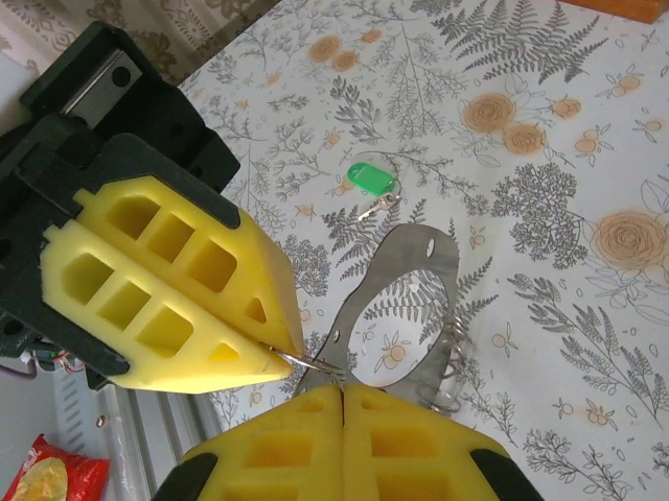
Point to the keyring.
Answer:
(416, 256)

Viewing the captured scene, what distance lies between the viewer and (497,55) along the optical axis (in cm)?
35.7

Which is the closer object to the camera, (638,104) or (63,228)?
(63,228)

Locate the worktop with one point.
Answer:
[585,125]

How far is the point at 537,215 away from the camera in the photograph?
284 millimetres

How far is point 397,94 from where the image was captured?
1.261ft

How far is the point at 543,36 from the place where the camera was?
34.6cm

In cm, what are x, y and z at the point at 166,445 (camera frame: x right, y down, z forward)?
(-13.7, 15.7, 32.5)

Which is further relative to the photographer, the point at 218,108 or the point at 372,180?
the point at 218,108

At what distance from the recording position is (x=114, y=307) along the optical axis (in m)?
0.097

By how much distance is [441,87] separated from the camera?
367 mm

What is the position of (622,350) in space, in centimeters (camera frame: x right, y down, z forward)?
(16.4, 5.8, 23.2)

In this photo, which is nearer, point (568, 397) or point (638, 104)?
point (568, 397)

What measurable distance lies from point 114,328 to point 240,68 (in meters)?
0.485

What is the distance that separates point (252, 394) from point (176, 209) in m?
0.246

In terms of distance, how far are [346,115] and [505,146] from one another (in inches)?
6.14

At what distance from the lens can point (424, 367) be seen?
0.272 meters

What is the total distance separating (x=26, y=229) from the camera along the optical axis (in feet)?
0.329

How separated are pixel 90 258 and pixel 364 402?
7.3 cm
